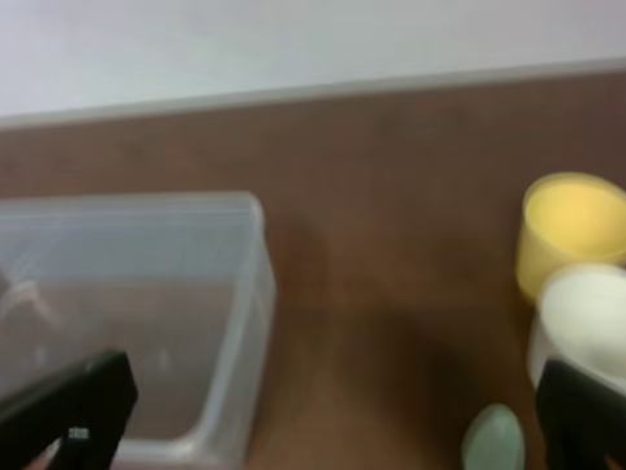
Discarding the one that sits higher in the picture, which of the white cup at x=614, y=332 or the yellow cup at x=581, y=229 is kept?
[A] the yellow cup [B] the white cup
B

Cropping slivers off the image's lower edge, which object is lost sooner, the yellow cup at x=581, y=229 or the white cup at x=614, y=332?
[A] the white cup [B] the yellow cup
A

